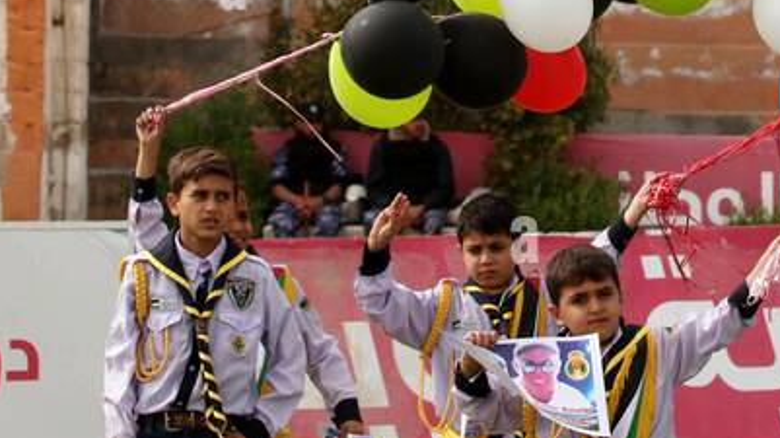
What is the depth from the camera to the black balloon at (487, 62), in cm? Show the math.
Opposite edges: (480, 14), (480, 111)
Actual size parallel to the image plane ≈ 32.1 cm
Size in the image = 111 - 14 = 97 px
Focal length ≈ 3060 px
Distance = focal length × actual size / size in the image = 3060 × 32.1 / 97 = 1012.6 cm
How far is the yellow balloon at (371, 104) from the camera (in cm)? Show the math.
Opposite edges: (327, 55), (425, 108)
Actual size parallel to the image plane ≈ 36.5 cm
Size in the image = √((425 - 327)² + (108 - 55)²) = 111 px
Distance = focal length × actual size / size in the image = 3060 × 36.5 / 111 = 1006.2 cm
